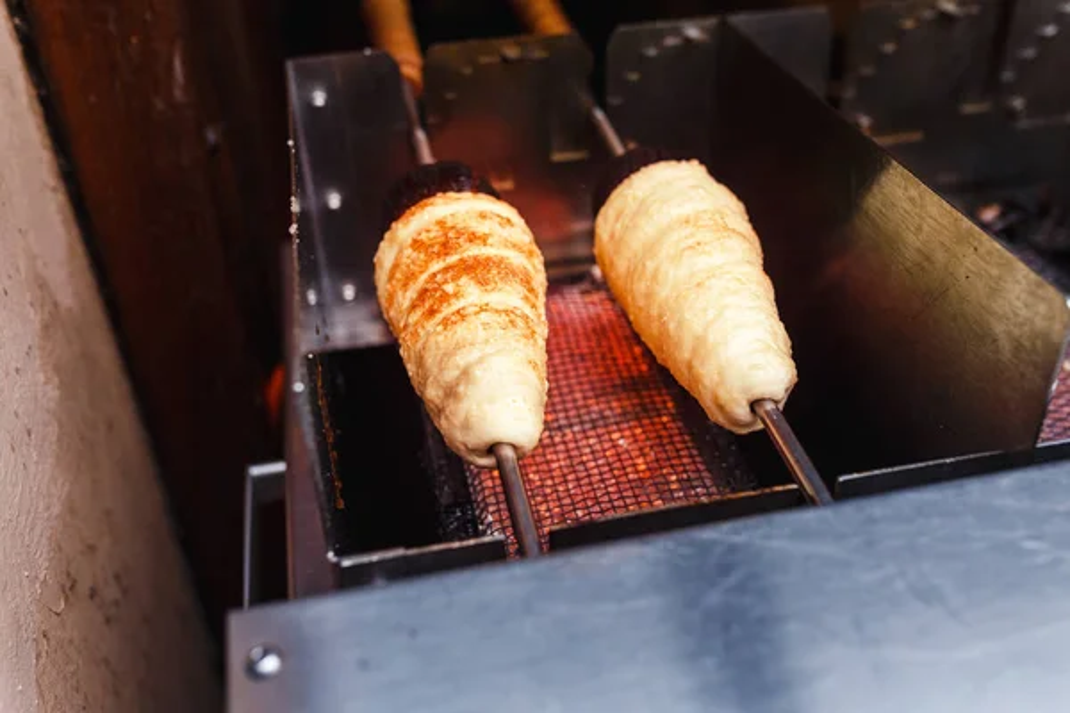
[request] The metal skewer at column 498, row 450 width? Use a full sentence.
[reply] Side to side, the width of the metal skewer at column 498, row 450 is about 0.012 meters.
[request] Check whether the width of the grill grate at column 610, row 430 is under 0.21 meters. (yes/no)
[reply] Yes.
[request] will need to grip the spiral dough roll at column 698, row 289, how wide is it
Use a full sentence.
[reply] The estimated width of the spiral dough roll at column 698, row 289 is 0.080 meters.
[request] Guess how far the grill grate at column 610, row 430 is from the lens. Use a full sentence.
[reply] The distance between the lens and the grill grate at column 610, row 430 is 0.868 meters.
